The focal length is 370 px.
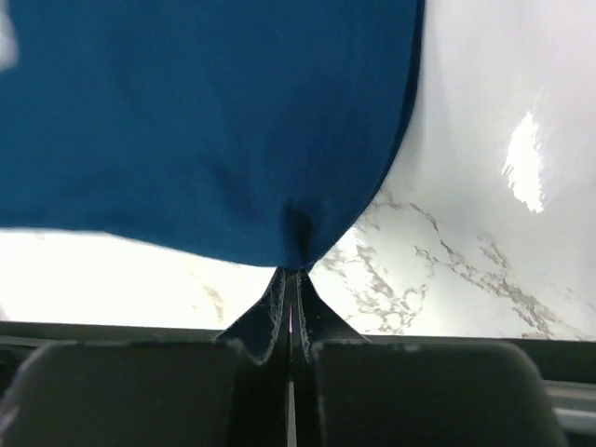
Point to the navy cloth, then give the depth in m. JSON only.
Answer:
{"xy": [206, 120], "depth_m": 0.196}

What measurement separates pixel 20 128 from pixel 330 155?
0.236 metres

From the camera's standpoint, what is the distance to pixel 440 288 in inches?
6.81

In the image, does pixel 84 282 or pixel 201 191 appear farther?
pixel 84 282

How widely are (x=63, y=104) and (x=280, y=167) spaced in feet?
0.533

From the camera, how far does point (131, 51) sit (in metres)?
0.202

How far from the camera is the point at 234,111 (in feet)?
0.613

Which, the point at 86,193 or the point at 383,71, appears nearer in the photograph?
the point at 383,71

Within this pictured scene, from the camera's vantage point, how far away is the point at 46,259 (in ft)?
1.024

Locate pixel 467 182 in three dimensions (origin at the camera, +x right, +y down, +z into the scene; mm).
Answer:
(72, -18, 153)

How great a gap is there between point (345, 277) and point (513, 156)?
9.5 centimetres

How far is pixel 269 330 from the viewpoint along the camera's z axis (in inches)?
3.30

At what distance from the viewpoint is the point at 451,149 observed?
0.152 meters

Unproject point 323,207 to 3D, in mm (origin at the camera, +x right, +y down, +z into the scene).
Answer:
(14, -9, 185)

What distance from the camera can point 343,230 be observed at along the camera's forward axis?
185 millimetres

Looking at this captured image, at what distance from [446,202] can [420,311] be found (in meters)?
0.057

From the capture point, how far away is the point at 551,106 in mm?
133
